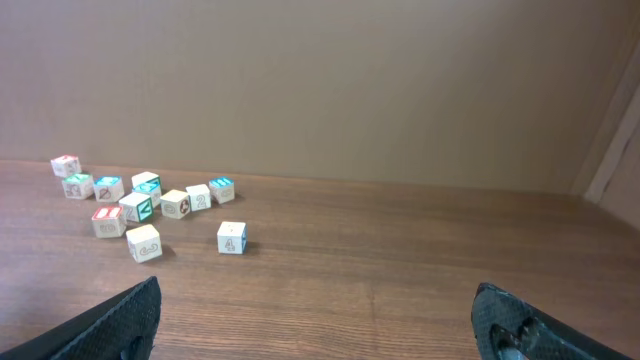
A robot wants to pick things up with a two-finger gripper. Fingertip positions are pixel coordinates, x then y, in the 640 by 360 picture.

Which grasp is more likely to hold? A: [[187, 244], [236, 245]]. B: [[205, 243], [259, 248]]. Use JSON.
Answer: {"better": "B", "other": "finger_hits_object"}

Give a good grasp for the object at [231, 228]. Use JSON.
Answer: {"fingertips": [[212, 242], [253, 244]]}

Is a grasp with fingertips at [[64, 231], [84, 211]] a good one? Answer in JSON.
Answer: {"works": false, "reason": "misses"}

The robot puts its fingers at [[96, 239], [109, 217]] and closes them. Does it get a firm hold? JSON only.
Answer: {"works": true}

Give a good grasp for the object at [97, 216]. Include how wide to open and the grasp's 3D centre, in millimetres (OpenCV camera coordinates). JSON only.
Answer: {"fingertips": [[89, 228], [132, 226]], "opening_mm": 54, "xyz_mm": [-275, 65, 431]}

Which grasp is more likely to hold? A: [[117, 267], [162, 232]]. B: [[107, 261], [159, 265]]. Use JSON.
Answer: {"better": "A", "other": "slips"}

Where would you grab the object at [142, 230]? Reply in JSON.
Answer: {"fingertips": [[120, 257], [166, 241]]}

